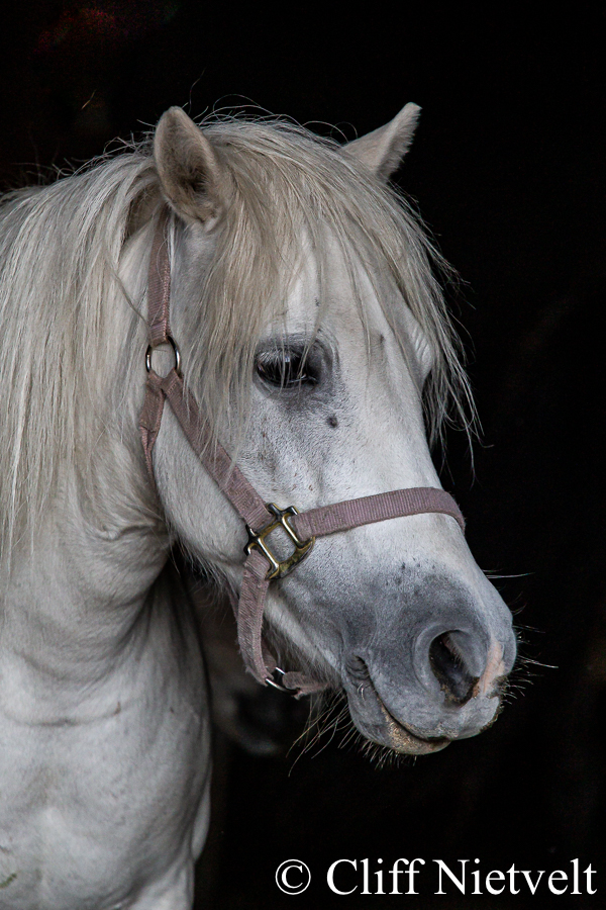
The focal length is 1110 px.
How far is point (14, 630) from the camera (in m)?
1.050
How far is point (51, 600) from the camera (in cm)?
103.0
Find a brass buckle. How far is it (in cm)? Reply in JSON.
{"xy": [267, 552], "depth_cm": 91.9}
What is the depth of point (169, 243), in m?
0.970
